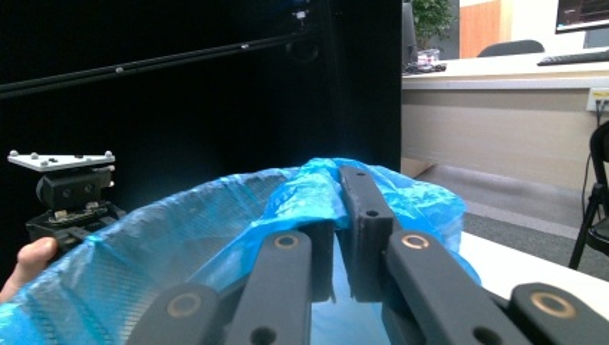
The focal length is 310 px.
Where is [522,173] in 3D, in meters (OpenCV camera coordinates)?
(1.130, 0.006, 1.606)

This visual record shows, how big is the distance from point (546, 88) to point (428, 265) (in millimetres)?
1732

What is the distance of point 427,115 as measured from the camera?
188.2 centimetres

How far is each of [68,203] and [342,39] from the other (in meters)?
1.610

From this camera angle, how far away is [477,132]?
66.94 inches

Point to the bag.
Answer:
(178,237)

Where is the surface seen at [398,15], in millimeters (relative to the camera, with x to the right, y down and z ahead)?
(424, -703, 1392)

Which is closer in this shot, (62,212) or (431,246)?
(431,246)

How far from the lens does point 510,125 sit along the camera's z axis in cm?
155.9

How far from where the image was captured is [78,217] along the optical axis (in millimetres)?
296

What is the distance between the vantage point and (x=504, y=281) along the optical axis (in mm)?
454

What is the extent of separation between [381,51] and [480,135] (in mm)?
723

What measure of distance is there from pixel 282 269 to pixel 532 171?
189.5cm

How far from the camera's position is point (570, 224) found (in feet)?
5.214

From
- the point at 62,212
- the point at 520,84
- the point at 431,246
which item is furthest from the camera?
the point at 520,84

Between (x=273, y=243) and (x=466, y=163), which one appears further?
(x=466, y=163)

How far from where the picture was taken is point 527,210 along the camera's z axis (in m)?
1.782

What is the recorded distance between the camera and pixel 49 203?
291 mm
